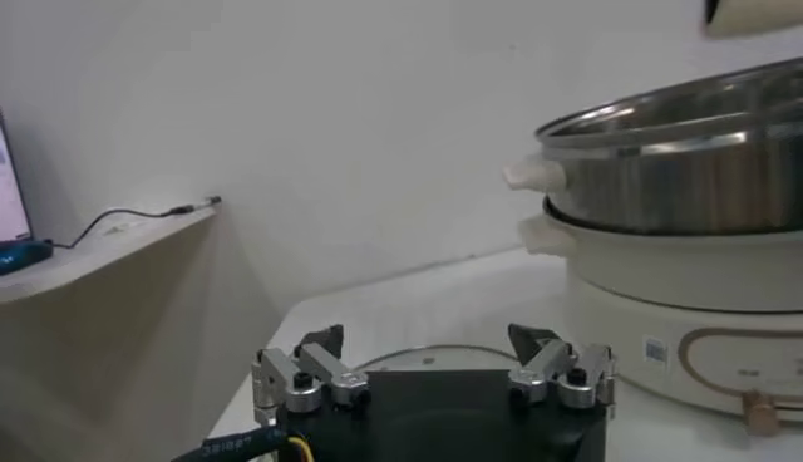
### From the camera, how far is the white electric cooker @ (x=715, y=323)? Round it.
0.27 m.

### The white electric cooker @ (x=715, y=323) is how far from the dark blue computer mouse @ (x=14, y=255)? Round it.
0.74 m.

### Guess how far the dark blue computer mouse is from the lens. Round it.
0.51 m.

